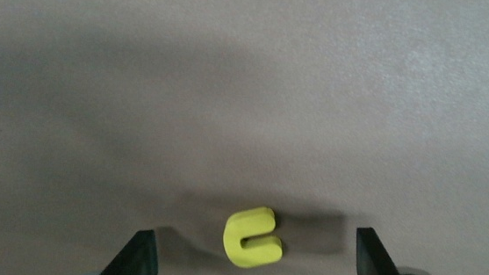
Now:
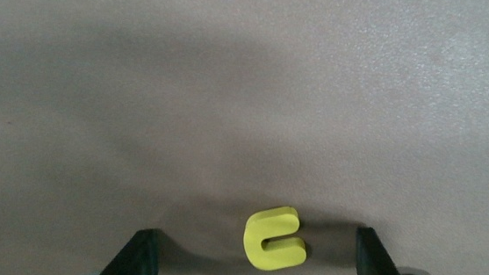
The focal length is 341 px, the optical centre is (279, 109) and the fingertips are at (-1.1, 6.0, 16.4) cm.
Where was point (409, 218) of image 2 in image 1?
[378, 216]
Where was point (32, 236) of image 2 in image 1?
[29, 231]
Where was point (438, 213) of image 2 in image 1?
[404, 211]
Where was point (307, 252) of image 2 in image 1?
[283, 250]
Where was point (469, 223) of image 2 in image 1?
[431, 221]
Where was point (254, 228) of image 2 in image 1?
[233, 228]
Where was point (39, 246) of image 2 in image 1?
[36, 240]
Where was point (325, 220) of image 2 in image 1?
[300, 219]
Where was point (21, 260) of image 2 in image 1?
[18, 254]
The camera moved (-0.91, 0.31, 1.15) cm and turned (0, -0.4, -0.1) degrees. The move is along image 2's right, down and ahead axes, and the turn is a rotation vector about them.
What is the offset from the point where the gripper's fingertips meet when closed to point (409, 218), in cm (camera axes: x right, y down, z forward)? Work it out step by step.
Match in image 1: (378, 216)
Lens distortion: small
Without the rotation = (378, 216) rotated by (0, 0.4, 0.1) degrees = (380, 216)
Shift in x = 380 - 409 = -29 px
Pixels from centre = 380 - 279 = 101 px
Depth = (focal length × move right - pixels from centre × move ahead) / shift = (341 × (-0.91) - 101 × 1.15) / (-29) = (-310.31 - 116.15) / (-29) = -426.46 / (-29) = 14.7 cm
Right of the camera = (x - centre x) × depth / focal length = (409 - 279) × 14.7 / 341 = 5.6 cm
Down from the camera = (y - centre y) × depth / focal length = (218 - 109) × 14.7 / 341 = 4.7 cm
From the fingertips = (right, down, depth) - fingertips = (5.6, 4.7, 14.7) - (-1.1, 6.0, 16.4) = (6.7, -1.3, -1.7) cm
Between the fingers? no
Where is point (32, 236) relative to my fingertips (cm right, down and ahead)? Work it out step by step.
Match in image 1: (29, 231)
Lens distortion: small
Without the rotation = (29, 231) rotated by (0, 0.4, 0.1) degrees = (32, 230)
Shift in y = 230 - 236 = -6 px, too small to triangulate
Depth ≈ 14.4 cm
Right of the camera ≈ -10.6 cm
Down from the camera ≈ 5.4 cm
From the fingertips = (right, down, depth) - fingertips = (-10.6, 5.4, 14.4) - (-1.1, 6.0, 16.4) = (-9.5, -0.6, -2.0) cm
Between the fingers? no
